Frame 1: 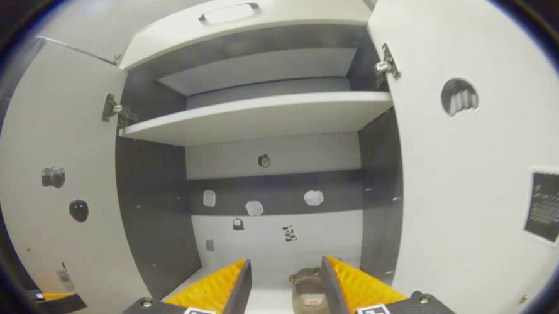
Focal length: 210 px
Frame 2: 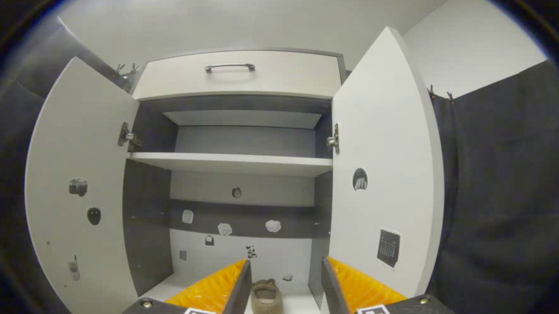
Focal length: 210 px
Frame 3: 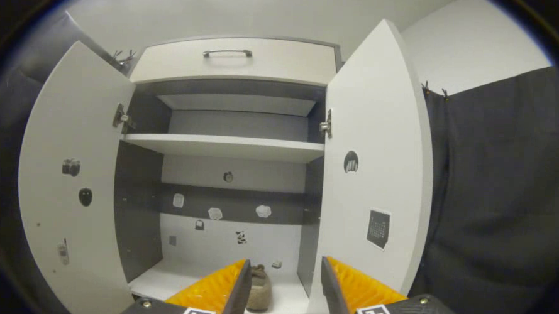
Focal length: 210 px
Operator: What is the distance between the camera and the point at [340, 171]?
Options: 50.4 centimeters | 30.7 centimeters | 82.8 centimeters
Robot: 30.7 centimeters
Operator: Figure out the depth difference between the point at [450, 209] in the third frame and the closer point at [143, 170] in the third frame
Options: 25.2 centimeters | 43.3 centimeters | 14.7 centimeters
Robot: 14.7 centimeters
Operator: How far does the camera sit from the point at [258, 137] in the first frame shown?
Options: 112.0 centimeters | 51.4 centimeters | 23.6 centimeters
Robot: 51.4 centimeters
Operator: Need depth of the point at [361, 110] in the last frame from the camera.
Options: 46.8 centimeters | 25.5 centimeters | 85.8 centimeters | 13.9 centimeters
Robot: 25.5 centimeters
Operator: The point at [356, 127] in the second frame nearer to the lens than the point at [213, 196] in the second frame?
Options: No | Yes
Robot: Yes
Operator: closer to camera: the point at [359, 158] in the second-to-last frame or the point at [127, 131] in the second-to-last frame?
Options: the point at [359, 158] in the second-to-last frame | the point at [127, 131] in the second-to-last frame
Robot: the point at [359, 158] in the second-to-last frame
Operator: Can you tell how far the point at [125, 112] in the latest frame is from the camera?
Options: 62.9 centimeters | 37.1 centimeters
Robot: 37.1 centimeters
